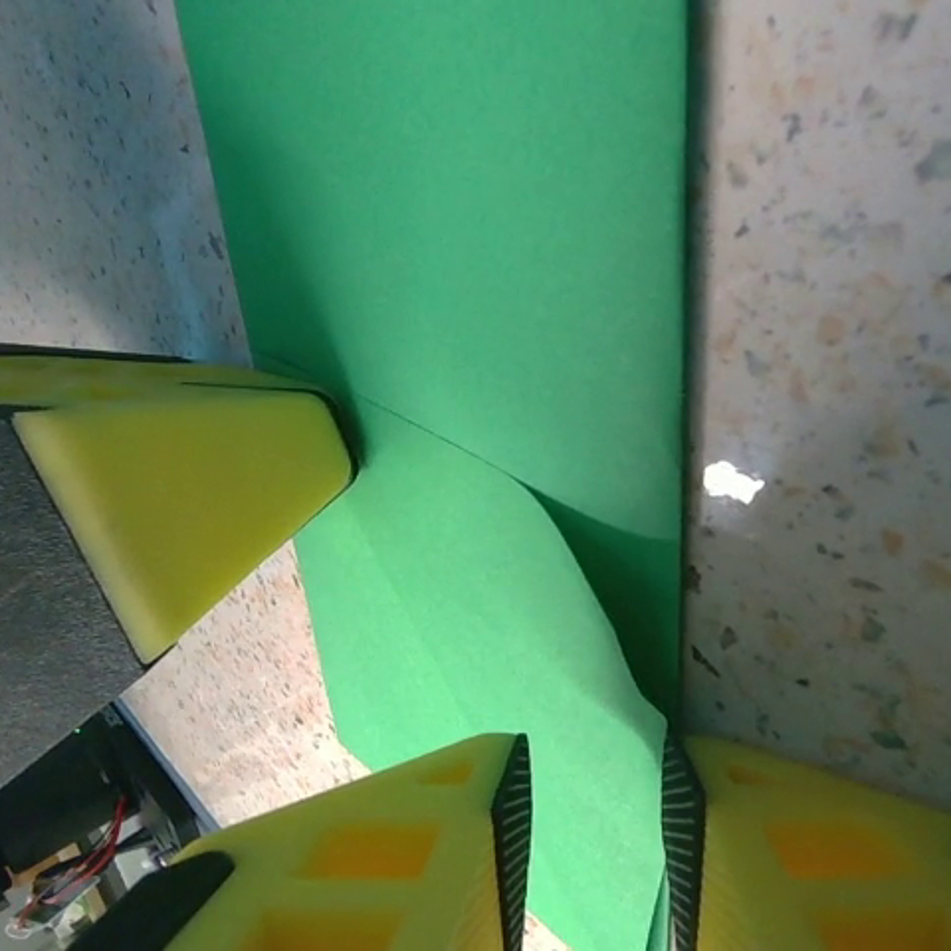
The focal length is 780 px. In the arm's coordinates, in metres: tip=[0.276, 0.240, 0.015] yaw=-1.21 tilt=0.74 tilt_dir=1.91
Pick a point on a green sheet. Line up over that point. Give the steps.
Green sheet: at (448, 177)
Spot straight below the gripper: (637, 736)
Gap right in the image ≈ -0.027 m
Gap up in the image ≈ 0.066 m
Image right, in the arm's axes = (cos(yaw), sin(yaw)) = (cos(-1.21), sin(-1.21)) = (0.353, -0.936)
Image up, in the arm's axes = (-sin(yaw), cos(yaw)) = (0.936, 0.353)
Move = gap right × image right + gap up × image up = -0.027 × (0.353, -0.936) + 0.066 × (0.936, 0.353) = (0.052, 0.049) m
Target = tip + move = (0.276, 0.240) + (0.052, 0.049) = (0.328, 0.289) m
Distance to move = √(0.052² + 0.049²) = 0.071 m
Lined up already (within 0.02 m)? 0.071 ≥ 0.02, so no
